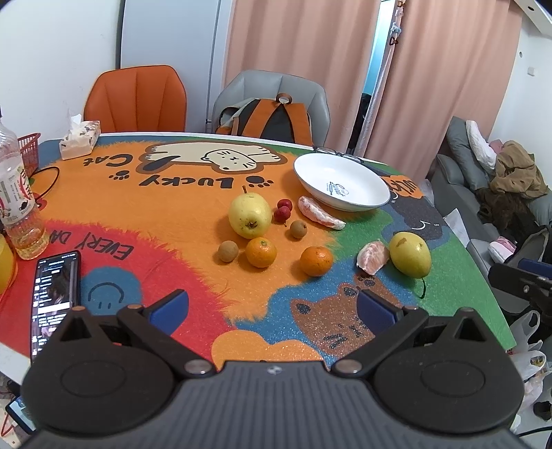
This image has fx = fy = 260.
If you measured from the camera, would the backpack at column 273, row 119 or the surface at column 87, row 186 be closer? the surface at column 87, row 186
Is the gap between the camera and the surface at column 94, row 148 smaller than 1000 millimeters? yes
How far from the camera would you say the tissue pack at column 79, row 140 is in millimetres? 463 millimeters
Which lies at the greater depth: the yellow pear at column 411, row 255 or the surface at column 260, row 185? the surface at column 260, row 185
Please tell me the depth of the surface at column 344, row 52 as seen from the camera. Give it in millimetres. 1366 millimeters
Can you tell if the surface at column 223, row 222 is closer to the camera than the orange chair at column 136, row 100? yes
